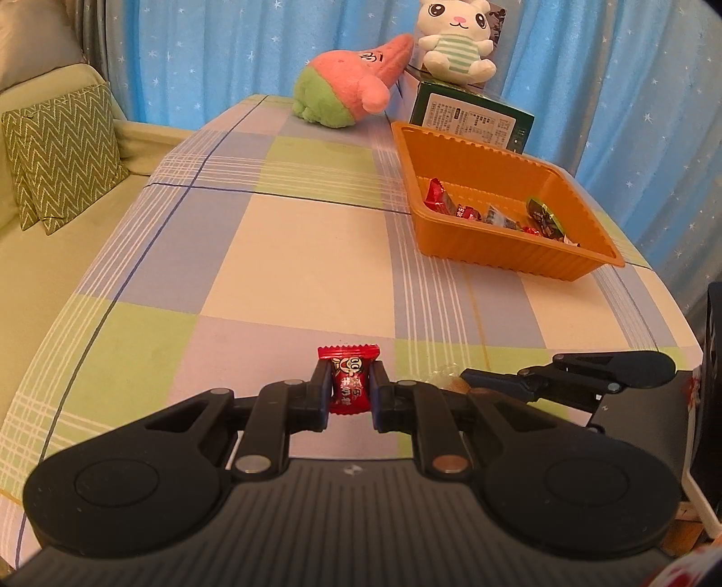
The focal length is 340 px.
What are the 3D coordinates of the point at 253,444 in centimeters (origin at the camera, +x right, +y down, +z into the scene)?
(-2.2, 3.5, 6.6)

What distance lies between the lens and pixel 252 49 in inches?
30.24

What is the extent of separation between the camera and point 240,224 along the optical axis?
0.310m

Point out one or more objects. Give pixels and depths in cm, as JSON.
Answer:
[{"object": "orange tray", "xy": [519, 260], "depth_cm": 31.7}, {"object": "green box", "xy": [474, 118], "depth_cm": 45.5}, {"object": "red candy", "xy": [348, 384], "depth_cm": 13.6}, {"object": "checked cloth", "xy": [289, 253], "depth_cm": 29.4}]

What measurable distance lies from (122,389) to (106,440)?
6.07 inches

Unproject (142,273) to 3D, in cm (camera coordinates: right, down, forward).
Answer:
(-17.6, -1.0, 24.4)

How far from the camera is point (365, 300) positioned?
10.67 inches

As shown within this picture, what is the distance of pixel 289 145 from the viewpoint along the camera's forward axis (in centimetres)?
45.3

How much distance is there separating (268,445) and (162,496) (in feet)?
0.088

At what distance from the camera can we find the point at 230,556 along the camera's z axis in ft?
0.116

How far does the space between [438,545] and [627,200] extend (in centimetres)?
106.0

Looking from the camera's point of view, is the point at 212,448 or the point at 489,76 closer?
the point at 212,448

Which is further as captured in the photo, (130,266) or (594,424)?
(130,266)

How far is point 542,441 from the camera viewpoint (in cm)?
6.0

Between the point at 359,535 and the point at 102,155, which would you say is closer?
the point at 359,535

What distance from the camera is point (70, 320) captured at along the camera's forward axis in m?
0.194

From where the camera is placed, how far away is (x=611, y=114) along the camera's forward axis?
60.8 cm

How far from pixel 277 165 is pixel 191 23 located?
2.852 ft
